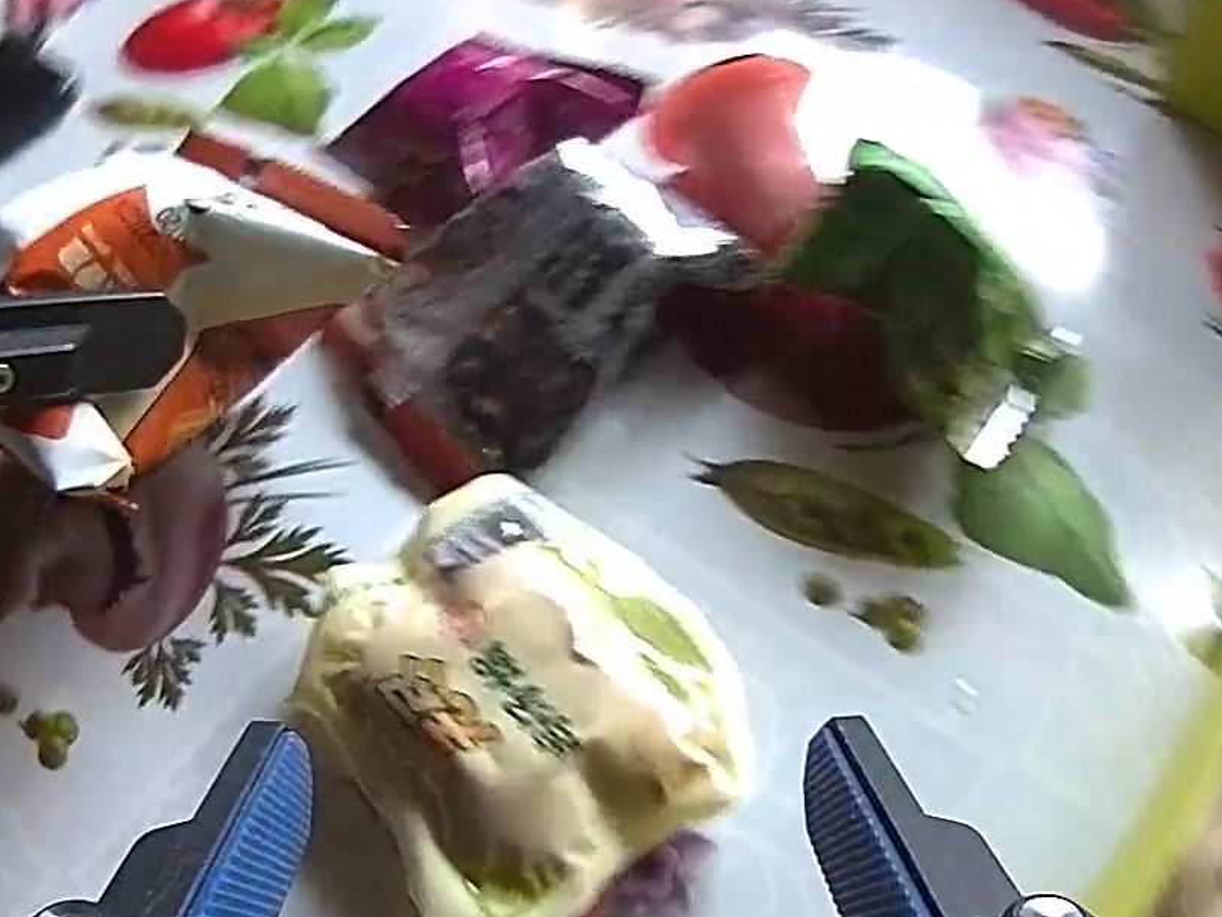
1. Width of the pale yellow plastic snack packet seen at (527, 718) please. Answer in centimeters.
6.3 cm.
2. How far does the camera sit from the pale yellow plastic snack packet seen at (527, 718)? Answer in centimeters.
14.1 cm.
